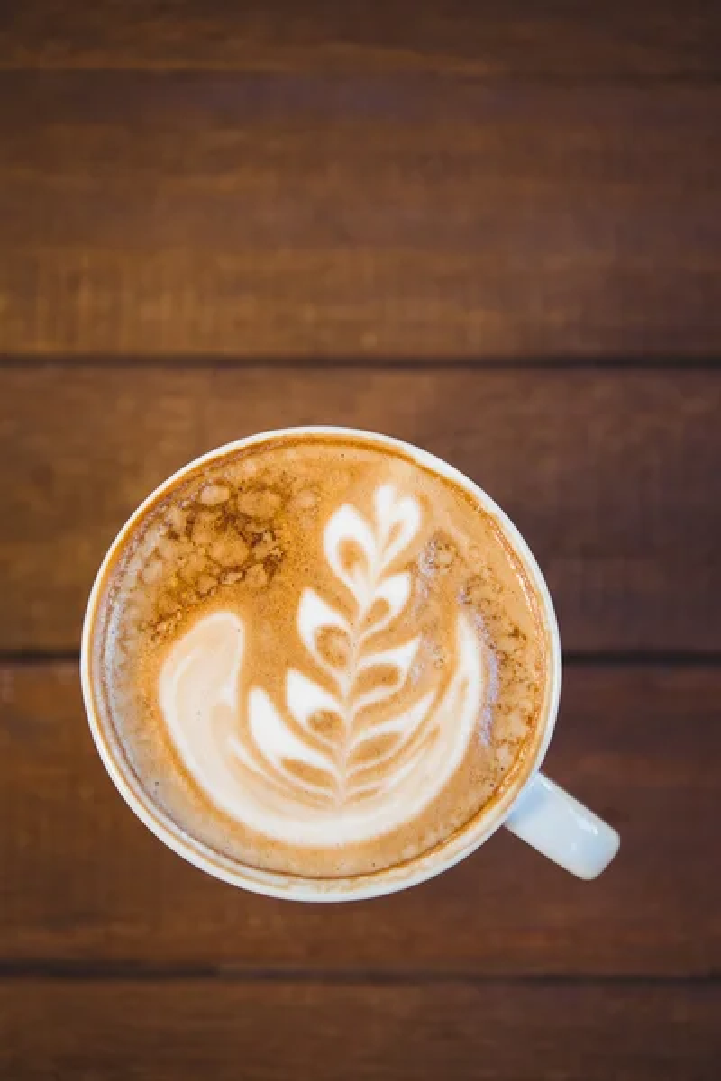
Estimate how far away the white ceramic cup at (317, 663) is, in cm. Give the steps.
Endpoints: (80, 663), (562, 663)
Actual span ≈ 10.9 cm
Span in the image = 562 − 80 = 482 px
Focal length ≈ 1860 px
Depth = focal length × actual span / span in the image = 1860 × 10.9 / 482 = 42.1 cm
